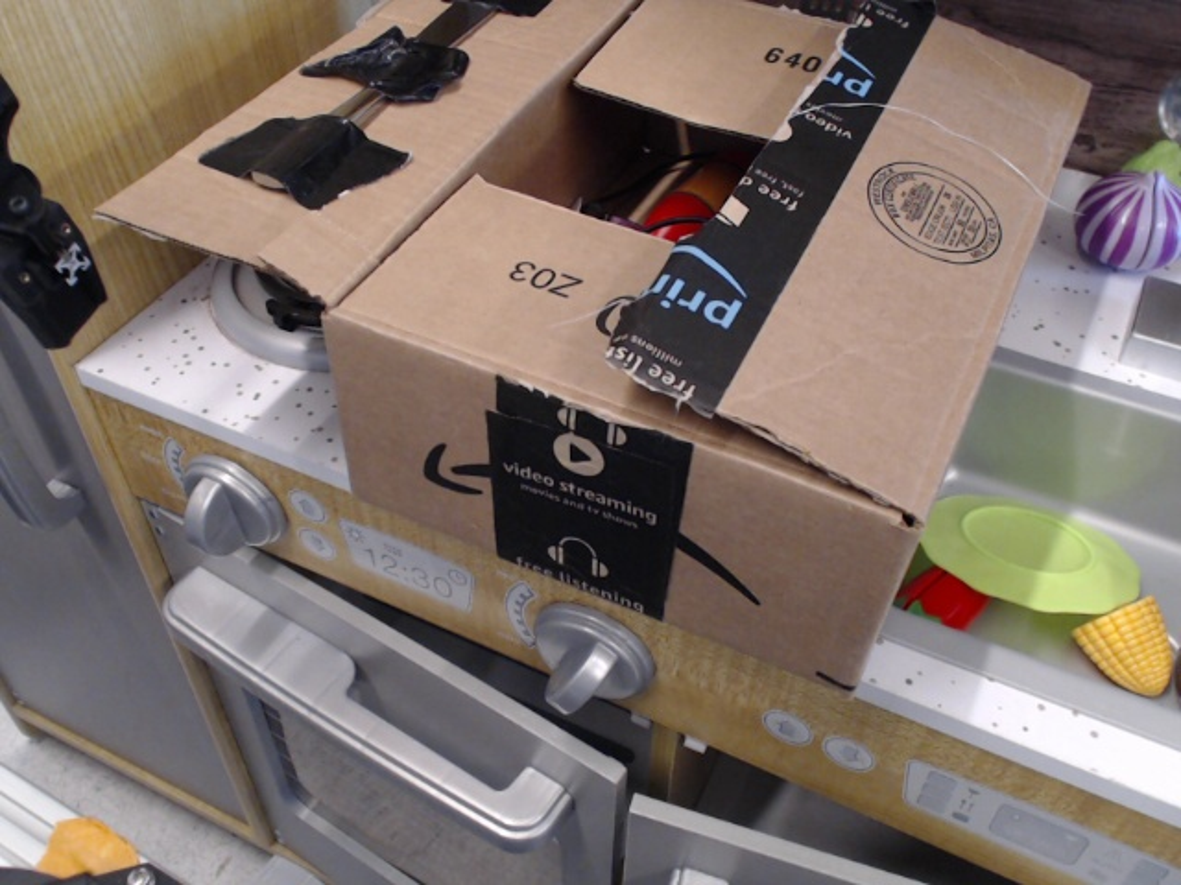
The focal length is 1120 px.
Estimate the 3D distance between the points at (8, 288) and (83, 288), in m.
0.035
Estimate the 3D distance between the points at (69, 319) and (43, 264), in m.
0.038
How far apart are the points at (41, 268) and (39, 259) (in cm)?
0.6
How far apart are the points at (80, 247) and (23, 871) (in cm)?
17.7
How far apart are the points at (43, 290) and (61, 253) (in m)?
0.017
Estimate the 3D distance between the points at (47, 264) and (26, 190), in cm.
2.3
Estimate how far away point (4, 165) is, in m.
0.328
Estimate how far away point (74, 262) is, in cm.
33.8
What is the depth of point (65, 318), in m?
0.370
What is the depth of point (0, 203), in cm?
32.1
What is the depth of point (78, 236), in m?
0.349
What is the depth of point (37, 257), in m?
0.334
